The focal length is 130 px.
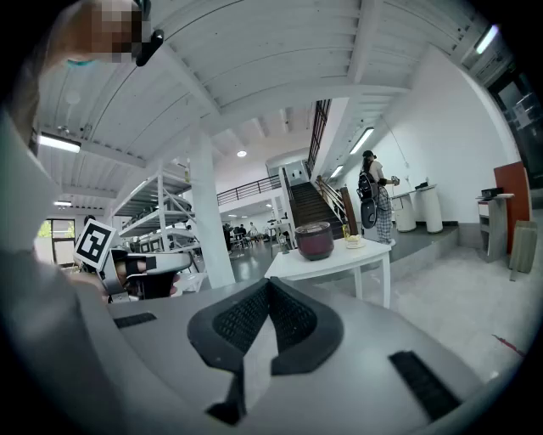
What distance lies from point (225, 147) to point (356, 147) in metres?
7.110

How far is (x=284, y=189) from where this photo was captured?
131.07 inches

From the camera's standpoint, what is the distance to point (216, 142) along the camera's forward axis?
6.453 m

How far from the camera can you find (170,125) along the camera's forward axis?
1.453 m

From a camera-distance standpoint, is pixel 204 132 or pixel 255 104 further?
pixel 204 132

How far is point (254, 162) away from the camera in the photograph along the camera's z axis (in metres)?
7.937

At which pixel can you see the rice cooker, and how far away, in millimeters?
[316,240], 749 millimeters

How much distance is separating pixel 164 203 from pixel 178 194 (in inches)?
19.05

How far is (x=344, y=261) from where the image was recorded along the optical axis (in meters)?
0.662

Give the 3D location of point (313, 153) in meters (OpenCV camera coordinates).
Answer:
(1.849, -2.654, 5.061)

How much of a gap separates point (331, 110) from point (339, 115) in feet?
1.151

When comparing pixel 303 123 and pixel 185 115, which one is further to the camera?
pixel 303 123

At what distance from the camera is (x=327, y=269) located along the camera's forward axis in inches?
26.52

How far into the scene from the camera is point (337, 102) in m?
1.717

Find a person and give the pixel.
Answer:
(375, 194)

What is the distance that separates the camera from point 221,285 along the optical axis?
4.654 ft

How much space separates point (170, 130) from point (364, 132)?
149.13 inches

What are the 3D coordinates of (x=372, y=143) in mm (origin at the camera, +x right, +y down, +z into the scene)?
(2786, -1972, 2703)
